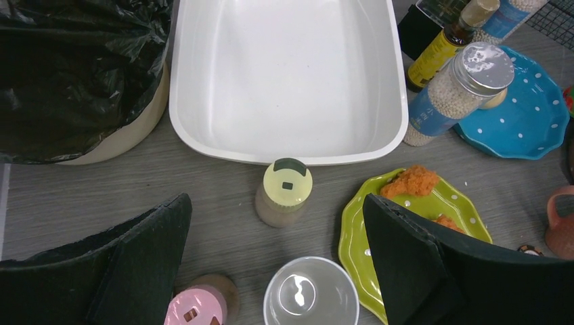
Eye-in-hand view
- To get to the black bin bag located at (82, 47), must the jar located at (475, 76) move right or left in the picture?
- left
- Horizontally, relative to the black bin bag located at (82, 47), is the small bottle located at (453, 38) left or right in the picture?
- right
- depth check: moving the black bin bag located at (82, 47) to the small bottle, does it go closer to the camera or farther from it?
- farther
